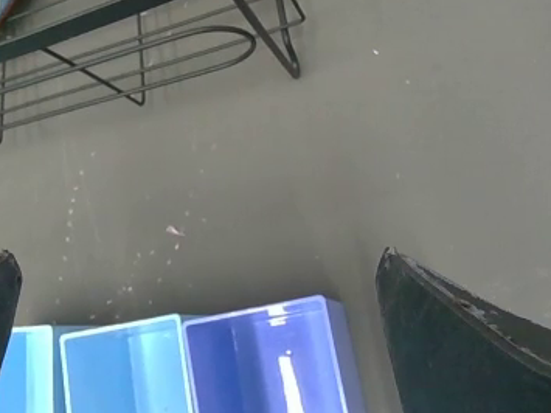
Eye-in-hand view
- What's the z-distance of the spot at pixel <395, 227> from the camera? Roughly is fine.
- ~14 in.
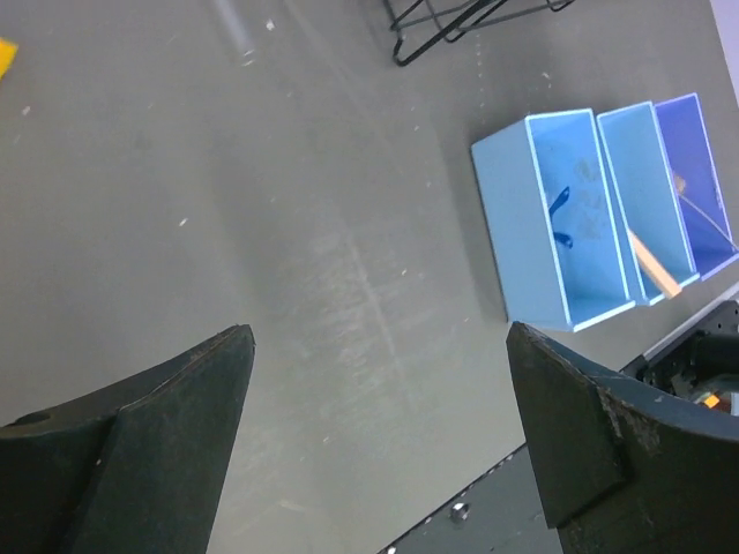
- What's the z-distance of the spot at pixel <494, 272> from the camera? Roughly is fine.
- ~16 in.
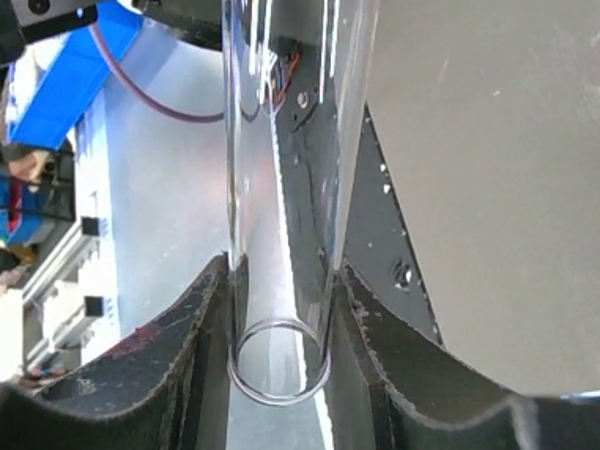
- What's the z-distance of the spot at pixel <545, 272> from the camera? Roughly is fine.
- ~14 in.
